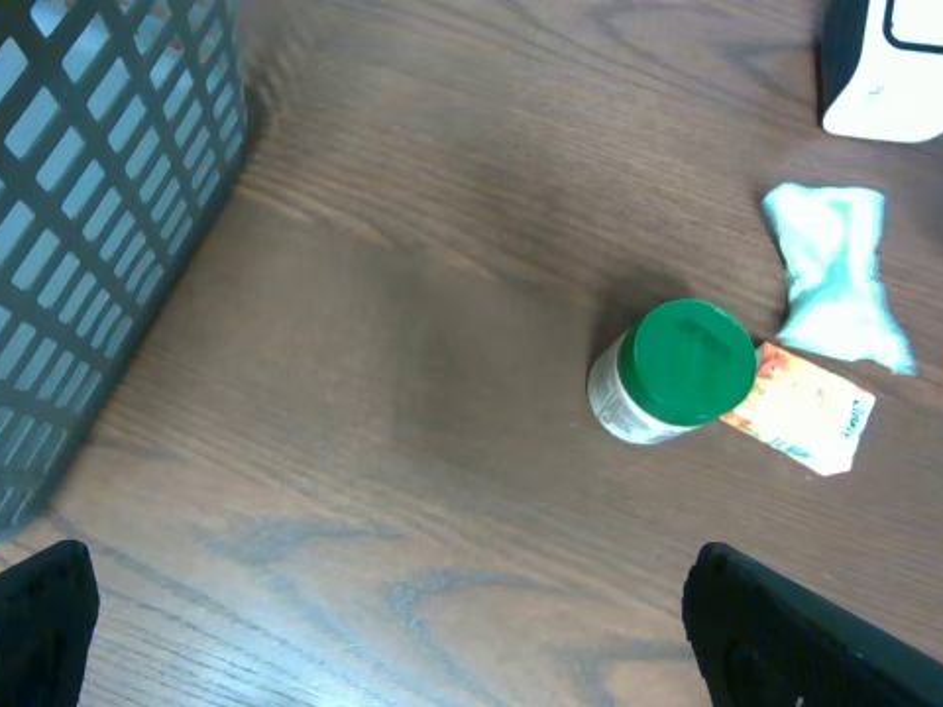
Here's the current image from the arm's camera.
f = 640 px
> A tray lid slides in from the camera's right side. Which is hidden first: the jar or the pale green toilet tissue pack?
the pale green toilet tissue pack
> To start with the leftmost of the two items in the image, which should the arm pick up, the pale green toilet tissue pack or the jar?
the jar
